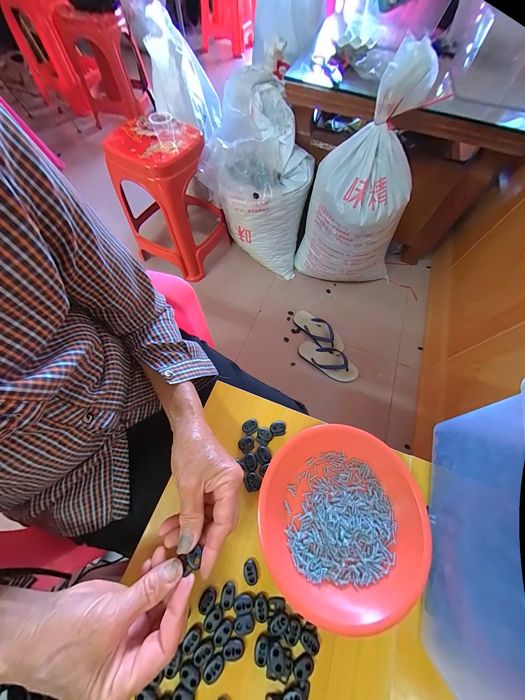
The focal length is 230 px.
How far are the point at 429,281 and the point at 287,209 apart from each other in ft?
2.529

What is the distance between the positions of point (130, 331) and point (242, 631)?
0.378 m

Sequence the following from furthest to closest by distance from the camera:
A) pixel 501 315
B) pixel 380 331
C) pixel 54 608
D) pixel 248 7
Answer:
pixel 248 7, pixel 380 331, pixel 501 315, pixel 54 608

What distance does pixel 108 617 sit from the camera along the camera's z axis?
0.592 feet

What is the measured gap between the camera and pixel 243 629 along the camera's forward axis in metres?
0.242

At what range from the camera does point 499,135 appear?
0.687m

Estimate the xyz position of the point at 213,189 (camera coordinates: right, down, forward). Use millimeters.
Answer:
(-164, -538, 777)

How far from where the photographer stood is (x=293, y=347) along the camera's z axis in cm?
91.7

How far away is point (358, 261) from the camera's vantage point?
2.810 ft

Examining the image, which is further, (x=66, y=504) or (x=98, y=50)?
(x=98, y=50)

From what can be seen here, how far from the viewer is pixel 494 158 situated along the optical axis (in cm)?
77.0

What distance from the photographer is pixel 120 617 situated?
0.596 feet

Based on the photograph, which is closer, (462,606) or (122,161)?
(462,606)

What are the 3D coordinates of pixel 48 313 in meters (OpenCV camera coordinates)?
(-0.182, -0.031, 0.197)

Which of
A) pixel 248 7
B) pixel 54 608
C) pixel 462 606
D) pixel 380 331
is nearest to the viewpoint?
pixel 54 608

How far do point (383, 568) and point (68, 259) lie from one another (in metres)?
0.460

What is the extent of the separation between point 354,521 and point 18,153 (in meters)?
0.458

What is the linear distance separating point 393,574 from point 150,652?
0.248m

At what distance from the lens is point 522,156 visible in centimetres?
73.1

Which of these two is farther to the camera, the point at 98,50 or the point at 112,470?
the point at 98,50

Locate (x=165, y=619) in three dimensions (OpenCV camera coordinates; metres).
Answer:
(-0.084, 0.232, 0.199)

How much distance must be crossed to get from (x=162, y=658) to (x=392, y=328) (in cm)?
101.5

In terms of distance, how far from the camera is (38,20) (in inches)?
46.95
